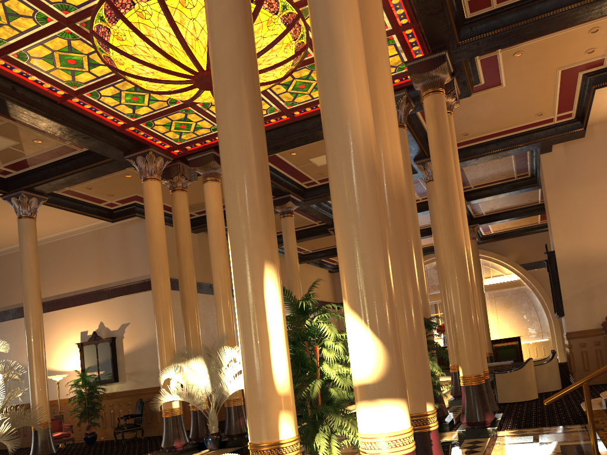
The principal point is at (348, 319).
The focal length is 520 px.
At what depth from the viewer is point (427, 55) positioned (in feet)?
26.0

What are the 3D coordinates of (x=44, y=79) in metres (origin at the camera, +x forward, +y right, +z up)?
(7.69, -4.53, 3.59)

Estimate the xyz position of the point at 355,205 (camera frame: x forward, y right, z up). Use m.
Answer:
(3.33, 0.06, 0.73)

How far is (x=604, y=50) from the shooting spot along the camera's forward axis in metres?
9.09

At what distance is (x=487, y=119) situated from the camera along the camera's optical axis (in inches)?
445

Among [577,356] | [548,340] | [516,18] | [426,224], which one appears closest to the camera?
[516,18]

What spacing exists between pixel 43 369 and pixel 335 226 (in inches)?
394

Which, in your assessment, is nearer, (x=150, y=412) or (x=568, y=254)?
(x=568, y=254)

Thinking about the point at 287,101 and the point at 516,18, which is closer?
the point at 516,18

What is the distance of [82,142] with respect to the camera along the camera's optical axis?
9284mm

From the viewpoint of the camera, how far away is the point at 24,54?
7.16 m

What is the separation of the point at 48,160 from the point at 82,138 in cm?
190

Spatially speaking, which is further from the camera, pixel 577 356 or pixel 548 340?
pixel 548 340

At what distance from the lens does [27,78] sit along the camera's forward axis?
769 centimetres

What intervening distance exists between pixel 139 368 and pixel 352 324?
12.5 meters

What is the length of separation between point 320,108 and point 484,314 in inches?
676

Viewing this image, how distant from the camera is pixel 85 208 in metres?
13.1

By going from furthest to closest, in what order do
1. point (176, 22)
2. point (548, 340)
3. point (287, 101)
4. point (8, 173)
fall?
point (548, 340) → point (8, 173) → point (287, 101) → point (176, 22)

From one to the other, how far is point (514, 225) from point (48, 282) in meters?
17.9

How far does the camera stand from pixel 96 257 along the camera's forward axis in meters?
15.1

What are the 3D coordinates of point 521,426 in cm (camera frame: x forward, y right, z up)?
(810, 282, -168)

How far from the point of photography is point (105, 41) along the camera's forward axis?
6.78 meters

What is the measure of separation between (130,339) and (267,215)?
12240mm
